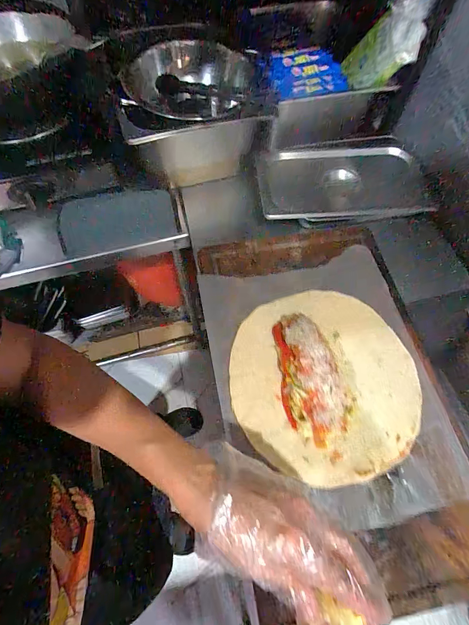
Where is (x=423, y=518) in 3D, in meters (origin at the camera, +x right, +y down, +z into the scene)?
(0.224, 0.244, 0.391)

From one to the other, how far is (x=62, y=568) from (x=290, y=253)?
0.48 metres

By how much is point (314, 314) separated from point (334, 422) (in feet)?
0.52

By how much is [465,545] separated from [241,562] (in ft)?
1.04

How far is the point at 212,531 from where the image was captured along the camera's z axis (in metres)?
0.23

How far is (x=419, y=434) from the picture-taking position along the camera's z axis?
424 mm

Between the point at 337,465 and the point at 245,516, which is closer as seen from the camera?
the point at 245,516

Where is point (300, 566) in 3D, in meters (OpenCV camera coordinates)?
(0.045, 0.172, 0.222)

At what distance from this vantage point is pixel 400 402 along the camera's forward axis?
0.44 metres

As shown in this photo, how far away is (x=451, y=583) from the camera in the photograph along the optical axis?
1.199ft

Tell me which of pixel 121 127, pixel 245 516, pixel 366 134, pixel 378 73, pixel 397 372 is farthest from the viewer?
pixel 366 134

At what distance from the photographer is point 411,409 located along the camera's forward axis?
0.43m

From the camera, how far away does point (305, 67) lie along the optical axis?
59.9 cm

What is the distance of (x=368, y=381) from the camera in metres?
0.45

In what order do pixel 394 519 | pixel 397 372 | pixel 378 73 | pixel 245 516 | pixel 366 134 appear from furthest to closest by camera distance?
1. pixel 366 134
2. pixel 378 73
3. pixel 397 372
4. pixel 394 519
5. pixel 245 516

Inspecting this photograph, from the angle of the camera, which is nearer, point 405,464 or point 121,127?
point 405,464

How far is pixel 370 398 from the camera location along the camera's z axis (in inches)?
17.36

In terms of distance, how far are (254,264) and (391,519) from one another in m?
0.38

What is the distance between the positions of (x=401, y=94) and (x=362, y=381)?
53.2 centimetres

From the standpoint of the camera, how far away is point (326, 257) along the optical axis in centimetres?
53.7

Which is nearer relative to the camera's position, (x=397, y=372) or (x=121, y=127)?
(x=397, y=372)

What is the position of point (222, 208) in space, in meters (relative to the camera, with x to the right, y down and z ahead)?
(-0.025, -0.230, 0.680)

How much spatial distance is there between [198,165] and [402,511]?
0.60 meters
